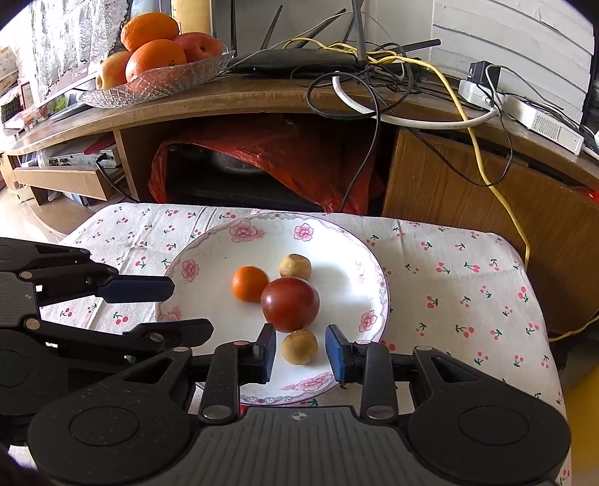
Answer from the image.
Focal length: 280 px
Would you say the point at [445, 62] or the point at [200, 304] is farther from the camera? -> point at [445, 62]
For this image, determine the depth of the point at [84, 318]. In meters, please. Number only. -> 0.208
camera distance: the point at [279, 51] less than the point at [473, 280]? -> No.
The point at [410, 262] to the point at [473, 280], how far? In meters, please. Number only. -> 0.068
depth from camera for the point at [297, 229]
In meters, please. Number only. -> 0.260
